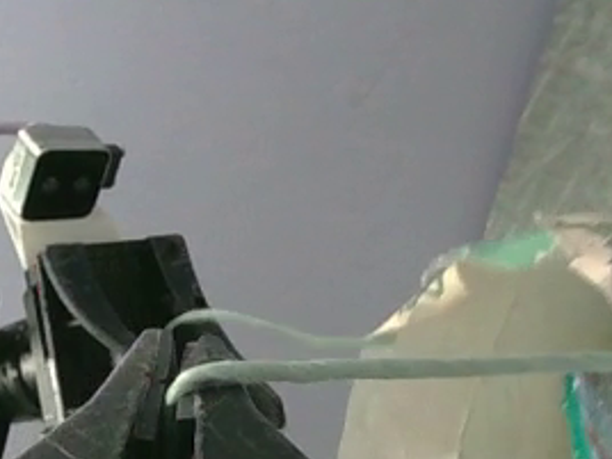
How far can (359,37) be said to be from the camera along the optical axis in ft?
2.803

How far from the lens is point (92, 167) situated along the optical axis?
1.414ft

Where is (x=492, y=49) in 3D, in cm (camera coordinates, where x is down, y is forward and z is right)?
(-17.2, 87.9, 17.6)

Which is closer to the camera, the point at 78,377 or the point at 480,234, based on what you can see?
the point at 78,377

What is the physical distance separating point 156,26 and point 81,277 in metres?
0.474

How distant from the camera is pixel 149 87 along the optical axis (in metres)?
0.834

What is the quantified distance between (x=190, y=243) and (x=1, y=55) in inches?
9.96

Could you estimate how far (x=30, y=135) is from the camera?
1.404 feet

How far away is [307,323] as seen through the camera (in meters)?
0.930

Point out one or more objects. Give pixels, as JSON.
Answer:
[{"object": "cord handle", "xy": [384, 366]}]

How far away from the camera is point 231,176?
0.872m

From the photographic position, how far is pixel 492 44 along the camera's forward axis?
34.55 inches

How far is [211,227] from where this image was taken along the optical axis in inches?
34.75

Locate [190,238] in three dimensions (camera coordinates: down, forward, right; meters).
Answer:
(0.009, 0.883, -0.115)

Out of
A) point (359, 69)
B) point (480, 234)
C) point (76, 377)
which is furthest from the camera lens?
point (480, 234)

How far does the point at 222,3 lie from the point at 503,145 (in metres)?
0.309

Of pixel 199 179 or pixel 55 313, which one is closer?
pixel 55 313

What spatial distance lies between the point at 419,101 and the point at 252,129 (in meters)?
0.163
